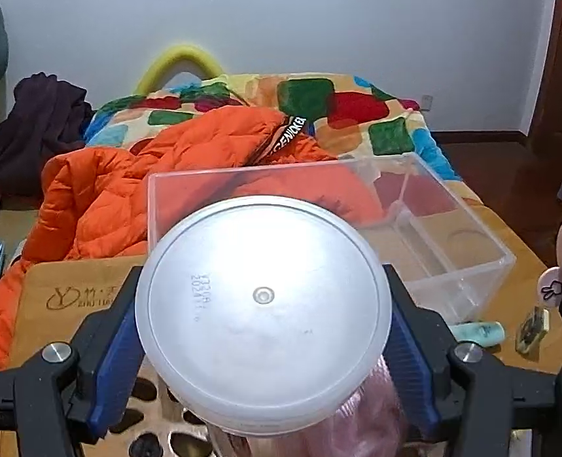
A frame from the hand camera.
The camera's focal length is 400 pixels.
Which one is closer to the lens, the surface at (x=537, y=249) or the surface at (x=336, y=120), in this image? the surface at (x=336, y=120)
What is the depth value of the surface at (x=378, y=314) (millimetres)? 95 millimeters
The surface at (x=193, y=221) — depth (millimetres)? 106 millimeters
Is the surface at (x=222, y=129) more than 600 millimeters from where the picture was taken? Reply YES or NO. NO
From where this photo was taken, how far away is the surface at (x=223, y=155) (millimetres)? 455 millimeters
Say whether the surface at (x=80, y=65) is located less than 2000 millimeters from the camera that shot this. Reply YES or NO. YES
